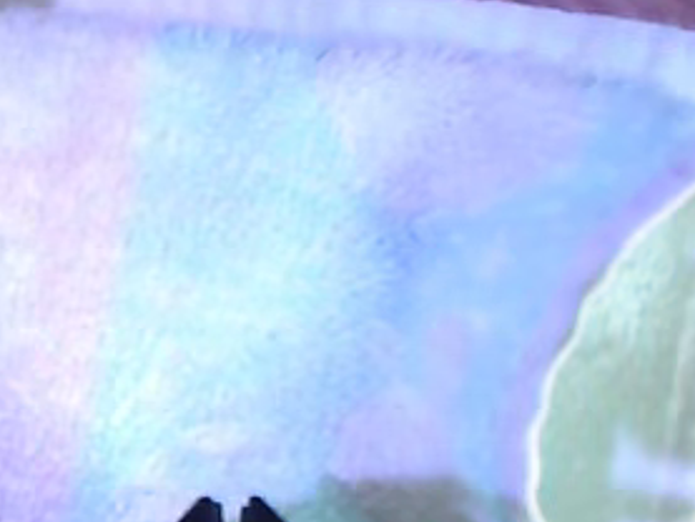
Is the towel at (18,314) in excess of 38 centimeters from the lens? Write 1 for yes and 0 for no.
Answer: 0
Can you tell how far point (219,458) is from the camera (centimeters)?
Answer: Maybe 16.1 centimeters.
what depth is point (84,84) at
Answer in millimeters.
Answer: I'd estimate 165 millimeters.
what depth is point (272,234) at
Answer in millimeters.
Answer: Estimated at 161 millimeters.
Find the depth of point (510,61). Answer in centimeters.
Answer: Somewhere near 16.4 centimeters.
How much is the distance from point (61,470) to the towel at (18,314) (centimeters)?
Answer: Best guess: 2.4 centimeters.
